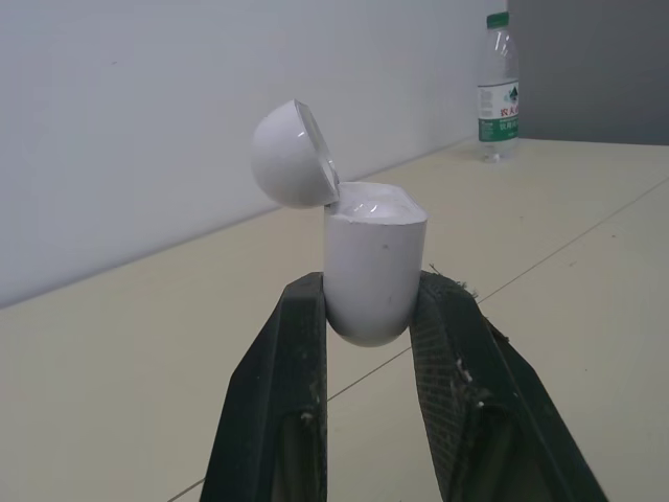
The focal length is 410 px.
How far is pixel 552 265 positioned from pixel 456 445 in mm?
361

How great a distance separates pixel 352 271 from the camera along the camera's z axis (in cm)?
8.1

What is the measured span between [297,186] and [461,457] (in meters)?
0.054

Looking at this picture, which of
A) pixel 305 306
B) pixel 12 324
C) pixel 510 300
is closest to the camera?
pixel 305 306

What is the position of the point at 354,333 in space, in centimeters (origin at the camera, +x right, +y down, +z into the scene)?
(0.4, 1.7, 8.6)

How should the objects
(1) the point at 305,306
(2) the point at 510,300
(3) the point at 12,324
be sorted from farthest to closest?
(3) the point at 12,324 > (2) the point at 510,300 > (1) the point at 305,306

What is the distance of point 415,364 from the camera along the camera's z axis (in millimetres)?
85

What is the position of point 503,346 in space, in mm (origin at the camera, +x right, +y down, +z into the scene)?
(28, 16, 67)

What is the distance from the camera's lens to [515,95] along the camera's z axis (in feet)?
2.170

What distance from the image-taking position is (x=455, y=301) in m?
0.077

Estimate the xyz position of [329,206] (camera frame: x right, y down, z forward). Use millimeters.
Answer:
(-1, -9, 84)

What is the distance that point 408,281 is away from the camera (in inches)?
3.24

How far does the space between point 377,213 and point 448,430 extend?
4.0 cm

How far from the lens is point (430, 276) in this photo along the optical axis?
0.283 feet

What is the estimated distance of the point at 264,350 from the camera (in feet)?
0.226

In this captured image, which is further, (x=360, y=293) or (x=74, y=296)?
(x=74, y=296)

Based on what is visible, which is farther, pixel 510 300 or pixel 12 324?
pixel 12 324

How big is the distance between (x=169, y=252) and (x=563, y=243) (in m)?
0.493

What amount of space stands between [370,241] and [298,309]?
1.8cm

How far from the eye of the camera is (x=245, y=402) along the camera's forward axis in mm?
62

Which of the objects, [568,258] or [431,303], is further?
[568,258]

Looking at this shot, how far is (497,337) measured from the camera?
69mm

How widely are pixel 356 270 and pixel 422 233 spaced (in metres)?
0.015
